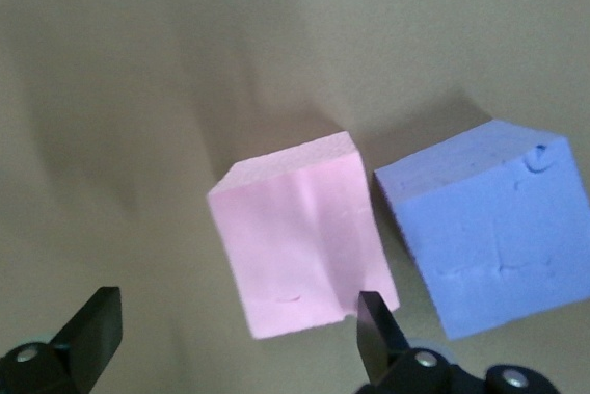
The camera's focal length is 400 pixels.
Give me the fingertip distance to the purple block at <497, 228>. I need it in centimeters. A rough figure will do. Approximately 10 cm.
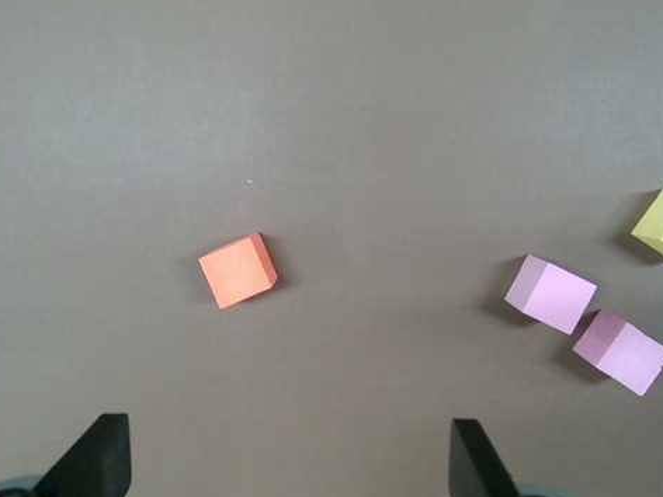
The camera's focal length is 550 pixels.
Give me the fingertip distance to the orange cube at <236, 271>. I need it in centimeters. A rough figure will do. Approximately 44 cm.
